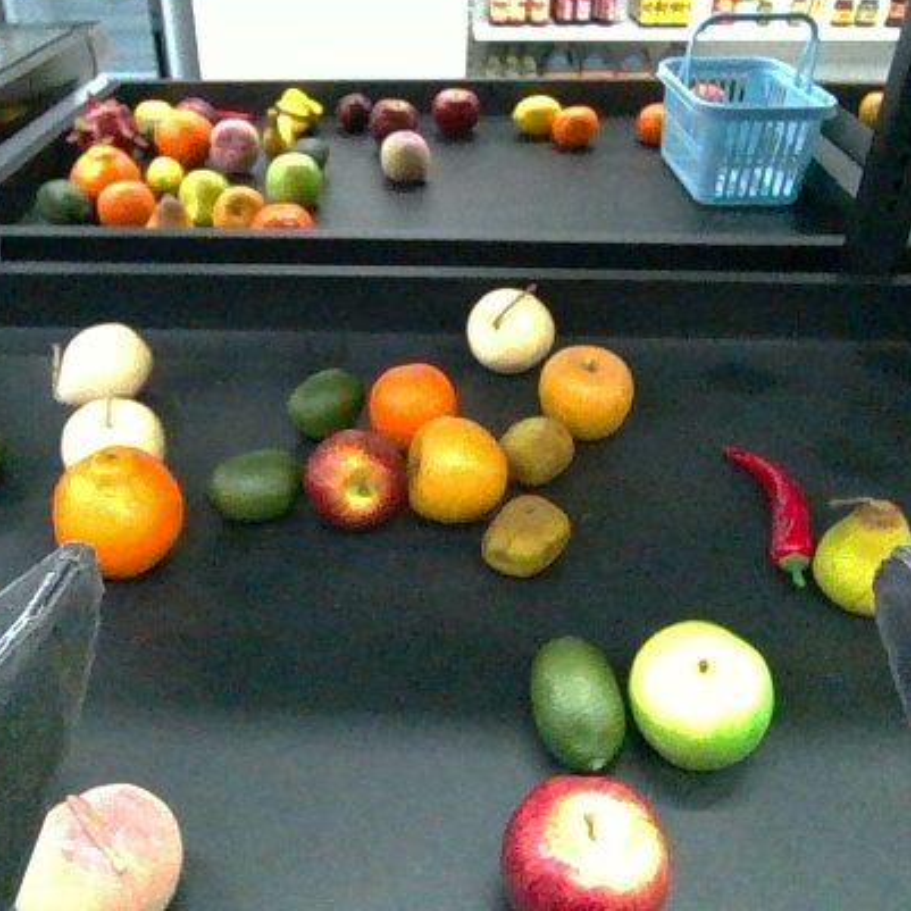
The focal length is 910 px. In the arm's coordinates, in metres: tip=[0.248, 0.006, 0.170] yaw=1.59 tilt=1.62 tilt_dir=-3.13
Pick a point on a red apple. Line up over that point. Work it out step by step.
Red apple: at (584, 848)
Spot straight below the gripper: below the image
Gap right in the image ≈ 0.073 m
Gap up in the image ≈ 0.221 m
Image right, in the arm's axes = (cos(yaw), sin(yaw)) = (cos(1.59), sin(1.59)) = (-0.019, 1.000)
Image up, in the arm's axes = (-sin(yaw), cos(yaw)) = (-1.000, -0.019)
Move = gap right × image right + gap up × image up = 0.073 × (-0.019, 1.000) + 0.221 × (-1.000, -0.019) = (-0.222, 0.069) m
Target = tip + move = (0.248, 0.006) + (-0.222, 0.069) = (0.026, 0.075) m
Length of the move = √((-0.222)² + 0.069²) = 0.232 m
Lined up already (within 0.02 m)? 0.232 ≥ 0.02, so no
